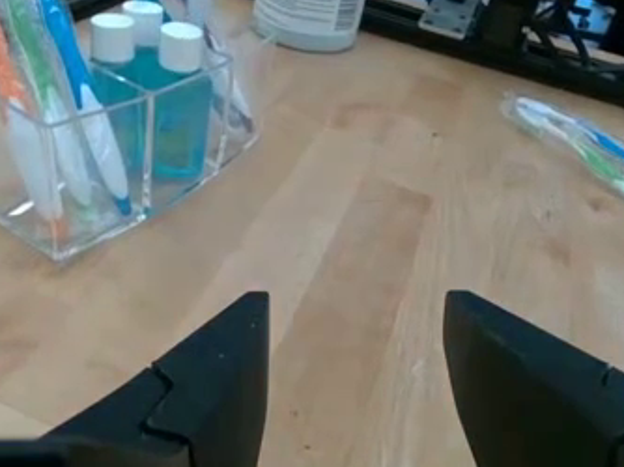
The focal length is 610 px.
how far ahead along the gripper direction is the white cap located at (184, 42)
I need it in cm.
23.0 cm
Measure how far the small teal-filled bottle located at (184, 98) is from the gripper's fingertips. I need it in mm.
239 mm
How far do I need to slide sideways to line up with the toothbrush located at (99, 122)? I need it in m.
left: 0.105 m
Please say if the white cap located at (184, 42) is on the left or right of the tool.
left
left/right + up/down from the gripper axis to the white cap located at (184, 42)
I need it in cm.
left: 7.1 cm, up: 2.8 cm
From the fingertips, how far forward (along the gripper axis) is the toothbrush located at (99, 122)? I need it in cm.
18.8 cm
